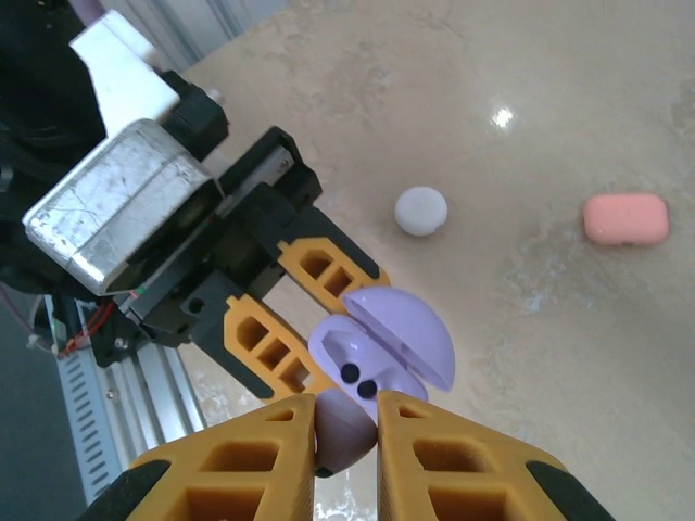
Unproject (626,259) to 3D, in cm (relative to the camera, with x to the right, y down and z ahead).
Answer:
(23.6, 0.2, 35.7)

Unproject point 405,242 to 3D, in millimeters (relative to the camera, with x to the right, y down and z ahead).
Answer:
(59, -15, 416)

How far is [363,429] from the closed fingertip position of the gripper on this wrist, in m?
0.007

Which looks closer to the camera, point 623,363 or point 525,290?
point 623,363

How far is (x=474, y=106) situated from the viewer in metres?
0.459

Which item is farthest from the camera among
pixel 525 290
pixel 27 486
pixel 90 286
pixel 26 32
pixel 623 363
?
pixel 27 486

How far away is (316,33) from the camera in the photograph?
1.880ft

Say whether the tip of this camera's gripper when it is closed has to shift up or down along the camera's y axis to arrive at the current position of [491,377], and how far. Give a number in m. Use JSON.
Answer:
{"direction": "down", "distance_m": 0.063}

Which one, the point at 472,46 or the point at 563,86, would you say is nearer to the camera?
the point at 563,86

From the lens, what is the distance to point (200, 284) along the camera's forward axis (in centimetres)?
16.1

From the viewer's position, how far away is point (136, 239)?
0.101 metres

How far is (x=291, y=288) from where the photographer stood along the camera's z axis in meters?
0.427

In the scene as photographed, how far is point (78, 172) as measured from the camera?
0.331ft

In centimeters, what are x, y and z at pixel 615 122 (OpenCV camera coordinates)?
(26.1, -13.1, 40.9)

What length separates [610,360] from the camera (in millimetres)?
330

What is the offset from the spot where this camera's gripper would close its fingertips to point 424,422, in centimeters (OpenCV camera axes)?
(1.3, -0.4, -1.8)

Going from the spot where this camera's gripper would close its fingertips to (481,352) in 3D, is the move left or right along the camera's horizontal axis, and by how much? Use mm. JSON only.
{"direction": "right", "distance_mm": 114}

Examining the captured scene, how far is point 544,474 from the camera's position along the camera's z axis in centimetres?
6.1

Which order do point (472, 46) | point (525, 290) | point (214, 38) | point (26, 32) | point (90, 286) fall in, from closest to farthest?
1. point (90, 286)
2. point (26, 32)
3. point (525, 290)
4. point (472, 46)
5. point (214, 38)

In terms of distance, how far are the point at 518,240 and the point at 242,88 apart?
0.403m

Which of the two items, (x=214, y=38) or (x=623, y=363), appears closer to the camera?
(x=623, y=363)

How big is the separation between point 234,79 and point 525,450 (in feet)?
1.992

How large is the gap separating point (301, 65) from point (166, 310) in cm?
47.6

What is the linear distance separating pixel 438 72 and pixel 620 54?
0.185m

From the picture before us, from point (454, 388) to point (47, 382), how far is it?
1.402 feet

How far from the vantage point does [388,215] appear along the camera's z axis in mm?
432

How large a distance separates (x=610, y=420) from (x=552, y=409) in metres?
0.040
